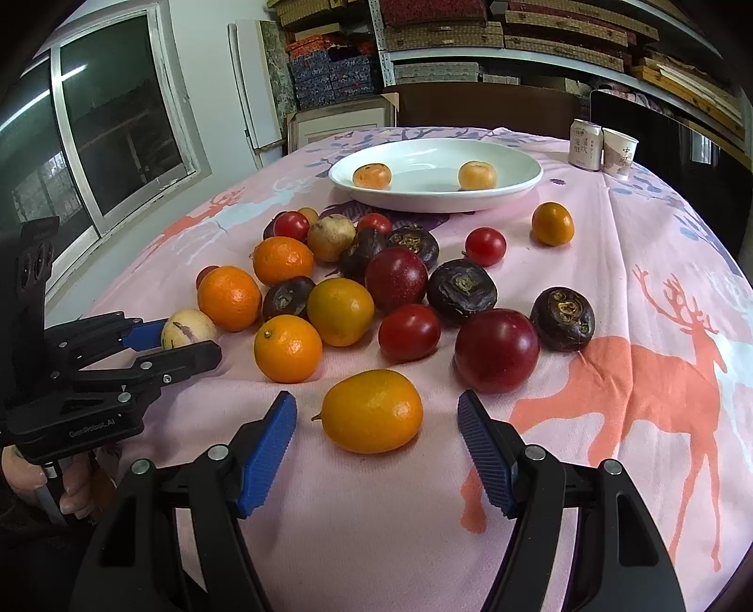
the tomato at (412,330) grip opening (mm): 31
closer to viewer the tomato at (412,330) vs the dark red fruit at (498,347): dark red fruit
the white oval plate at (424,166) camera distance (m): 0.365
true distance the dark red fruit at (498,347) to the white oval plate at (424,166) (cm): 33.9
